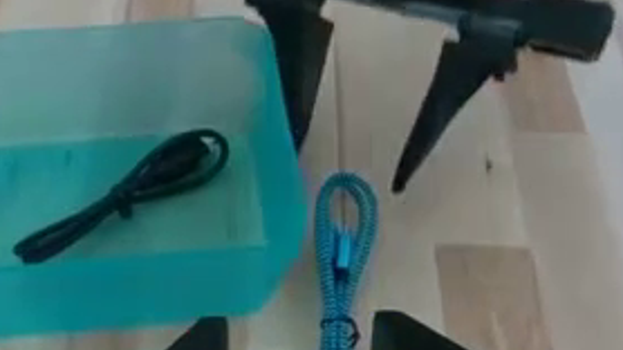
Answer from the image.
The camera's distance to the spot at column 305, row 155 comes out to 38 centimetres.
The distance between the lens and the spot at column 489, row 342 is 32 centimetres.
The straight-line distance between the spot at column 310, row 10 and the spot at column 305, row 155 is 8 centimetres.
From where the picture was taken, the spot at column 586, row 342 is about 33 centimetres away.
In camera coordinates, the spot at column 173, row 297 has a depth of 29 centimetres.
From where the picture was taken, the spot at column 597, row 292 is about 34 centimetres away.
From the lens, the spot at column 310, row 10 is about 33 centimetres away.
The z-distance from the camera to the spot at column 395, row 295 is 33 centimetres.
